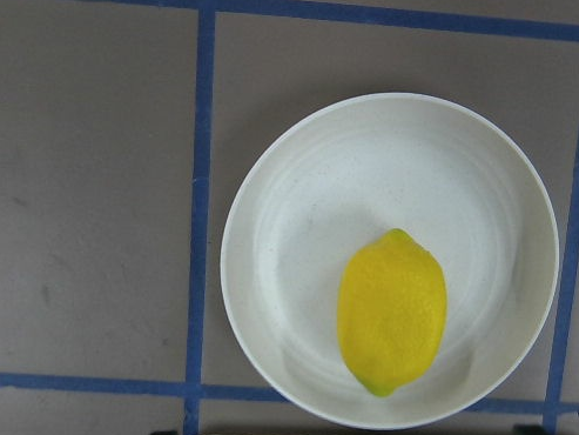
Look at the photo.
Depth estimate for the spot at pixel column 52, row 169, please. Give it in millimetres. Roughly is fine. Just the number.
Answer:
332
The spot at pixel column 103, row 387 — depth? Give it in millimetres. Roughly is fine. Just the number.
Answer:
348
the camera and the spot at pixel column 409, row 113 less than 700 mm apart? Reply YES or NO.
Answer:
YES.
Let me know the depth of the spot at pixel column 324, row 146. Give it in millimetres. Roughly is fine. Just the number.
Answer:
324
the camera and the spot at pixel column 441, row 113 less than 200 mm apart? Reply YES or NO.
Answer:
NO.
